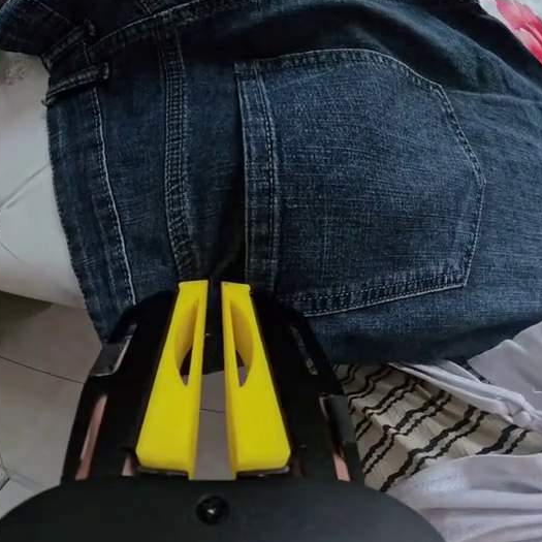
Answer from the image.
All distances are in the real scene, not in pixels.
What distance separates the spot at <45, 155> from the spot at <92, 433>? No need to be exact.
22 cm

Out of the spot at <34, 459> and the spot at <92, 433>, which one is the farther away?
the spot at <34, 459>

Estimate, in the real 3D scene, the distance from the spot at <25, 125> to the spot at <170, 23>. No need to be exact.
15 cm

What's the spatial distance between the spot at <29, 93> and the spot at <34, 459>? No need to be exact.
183 cm

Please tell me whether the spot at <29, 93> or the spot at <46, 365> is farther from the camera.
the spot at <46, 365>

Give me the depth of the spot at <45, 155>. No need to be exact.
17 cm

